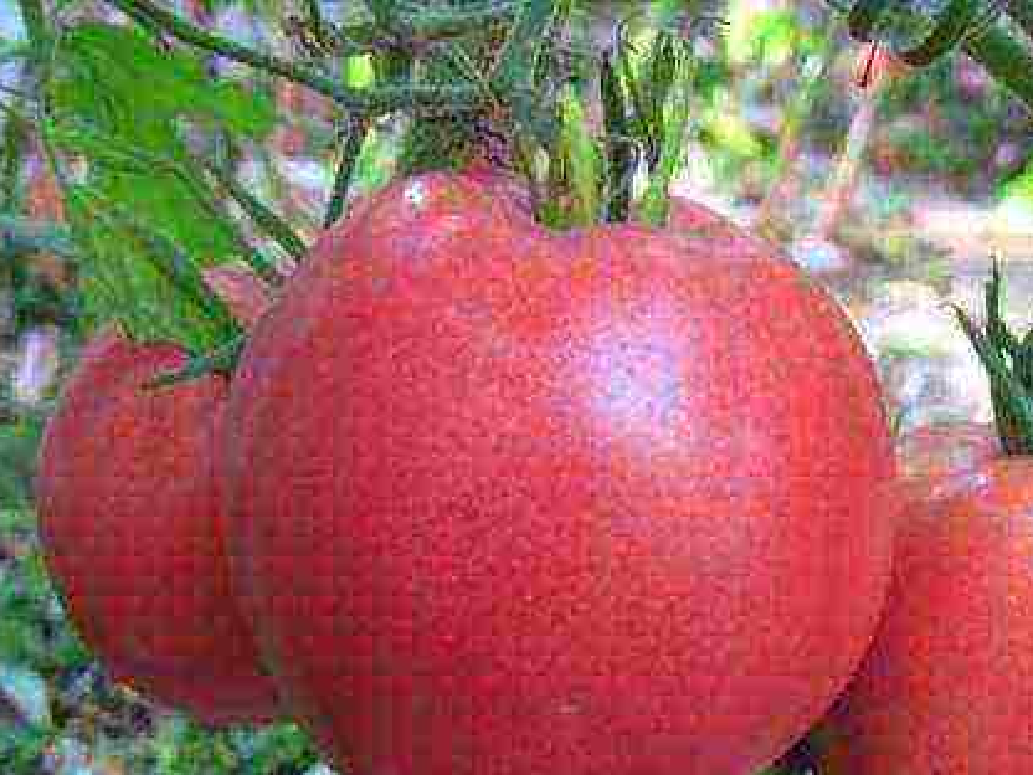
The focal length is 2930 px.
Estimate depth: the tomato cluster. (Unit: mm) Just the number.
436

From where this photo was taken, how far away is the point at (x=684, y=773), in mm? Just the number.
450

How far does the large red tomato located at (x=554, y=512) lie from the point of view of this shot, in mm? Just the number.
426

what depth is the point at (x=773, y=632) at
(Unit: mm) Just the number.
443

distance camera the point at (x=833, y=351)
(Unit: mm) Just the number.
450

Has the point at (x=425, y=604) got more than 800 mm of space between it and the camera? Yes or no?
no

